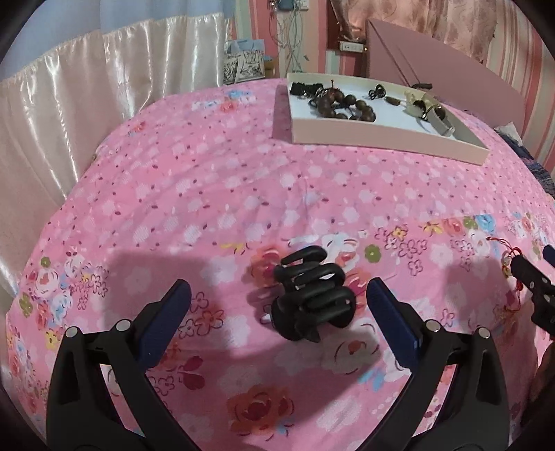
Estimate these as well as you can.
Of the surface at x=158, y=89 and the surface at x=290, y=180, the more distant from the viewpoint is the surface at x=158, y=89.
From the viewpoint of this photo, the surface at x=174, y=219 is 6.9 in away.
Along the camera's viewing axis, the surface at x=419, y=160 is 8.8 in out.
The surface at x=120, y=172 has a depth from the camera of 8.3 in.
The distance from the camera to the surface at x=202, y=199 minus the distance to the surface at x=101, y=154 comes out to -3.1 in.
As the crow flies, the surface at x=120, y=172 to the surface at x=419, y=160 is 14.8 in.
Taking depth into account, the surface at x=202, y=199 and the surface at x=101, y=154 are 10.7 in apart.
